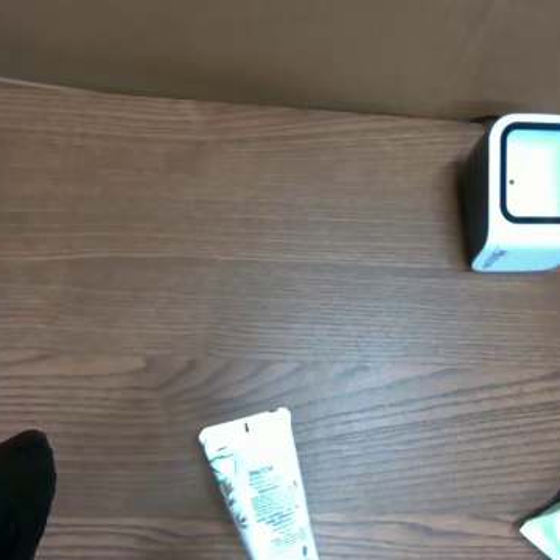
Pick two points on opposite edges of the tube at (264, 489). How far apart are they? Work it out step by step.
Real span ≈ 6.1 cm
Endpoints: (225, 498), (303, 482)
Span in the image = √((303 − 225)² + (498 − 482)²) = 80 px
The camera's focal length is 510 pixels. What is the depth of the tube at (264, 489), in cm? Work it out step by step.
Distance = focal length × real span ÷ span in the image = 510 × 6.1 ÷ 80 = 38.9 cm
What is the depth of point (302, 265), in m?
0.460
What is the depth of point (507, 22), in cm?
40.6
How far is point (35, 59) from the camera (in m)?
0.465
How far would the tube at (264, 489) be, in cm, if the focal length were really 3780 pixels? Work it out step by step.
Distance = focal length × real span ÷ span in the image = 3780 × 6.1 ÷ 80 = 288.2 cm
